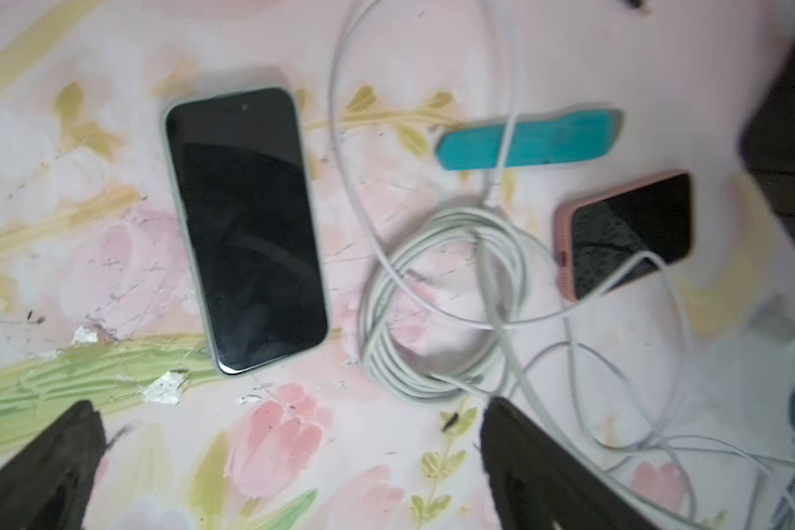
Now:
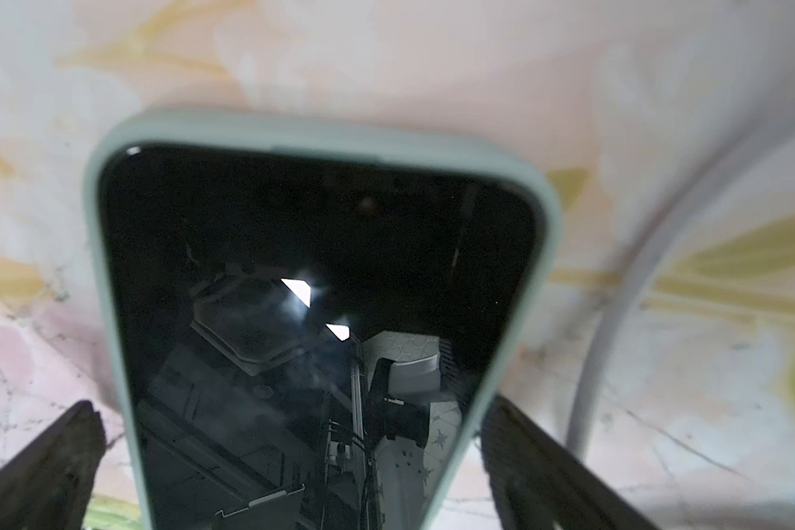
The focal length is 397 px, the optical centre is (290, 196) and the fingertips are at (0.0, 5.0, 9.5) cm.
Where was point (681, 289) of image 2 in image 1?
[350, 119]
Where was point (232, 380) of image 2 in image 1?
[218, 206]
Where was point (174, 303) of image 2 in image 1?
[193, 173]
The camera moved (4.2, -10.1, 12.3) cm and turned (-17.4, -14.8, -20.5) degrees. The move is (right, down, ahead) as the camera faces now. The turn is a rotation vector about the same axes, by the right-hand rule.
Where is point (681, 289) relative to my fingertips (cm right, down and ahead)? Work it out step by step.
Match in image 1: (350, 119)
Lens distortion: small
Without the rotation = (350, 119) rotated by (17.4, 14.8, 20.5) degrees = (527, 23)
Disparity in y = 23 - 289 = -266 px
Pixels from centre = 23 - 196 = -173 px
Depth = (focal length · move down - pixels from centre · move ahead) / disparity = (397 · (-10.1) - (-173) · 12.3) / (-266) = (-4009.7 - (-2127.9)) / (-266) = -1881.8 / (-266) = 7.1 cm
Right of the camera = (x - centre x) · depth / focal length = (681 - 290) · 7.1 / 397 = 7.0 cm
Down from the camera = (y - centre y) · depth / focal length = (289 - 196) · 7.1 / 397 = 1.7 cm
Offset = (right, down, depth) - fingertips = (7.0, 1.7, 7.1) - (0.0, 5.0, 9.5) = (7.0, -3.3, -2.4) cm
Is that point where the fingertips would close? no
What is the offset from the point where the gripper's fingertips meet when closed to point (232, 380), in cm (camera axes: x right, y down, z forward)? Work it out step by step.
Match in image 1: (218, 206)
Lens distortion: small
Without the rotation = (218, 206) rotated by (17.4, 14.8, 20.5) degrees = (342, 77)
Disparity in y = 77 - 380 = -303 px
Pixels from centre = 77 - 196 = -119 px
Depth = (focal length · move down - pixels from centre · move ahead) / disparity = (397 · (-10.1) - (-119) · 12.3) / (-303) = (-4009.7 - (-1463.7)) / (-303) = -2546 / (-303) = 8.4 cm
Right of the camera ≈ -1.2 cm
Down from the camera ≈ 3.7 cm
Offset = (right, down, depth) - fingertips = (-1.2, 3.7, 8.4) - (0.0, 5.0, 9.5) = (-1.2, -1.3, -1.1) cm
Is that point where the fingertips would close? maybe
